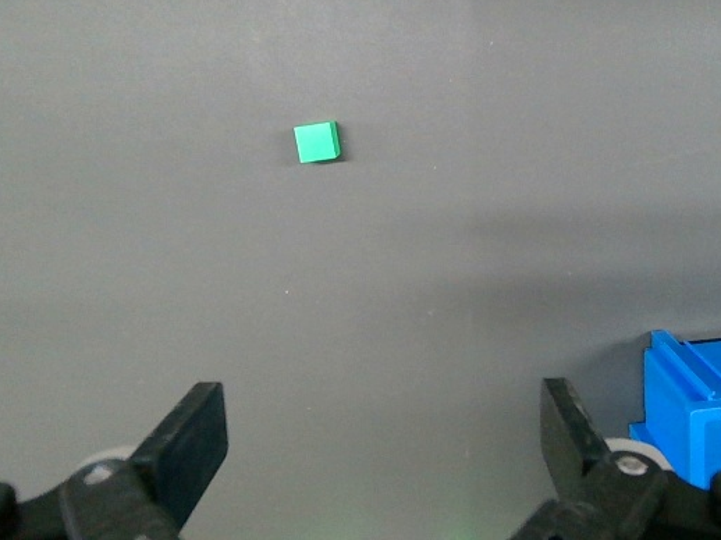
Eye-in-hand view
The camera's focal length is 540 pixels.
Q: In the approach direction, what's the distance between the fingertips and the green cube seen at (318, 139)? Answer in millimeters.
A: 389
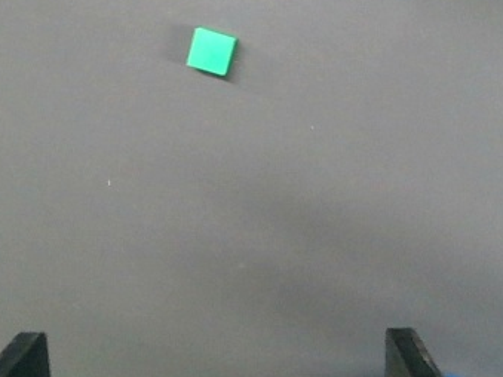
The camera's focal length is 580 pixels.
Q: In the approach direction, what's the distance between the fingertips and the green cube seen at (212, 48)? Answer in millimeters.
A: 390
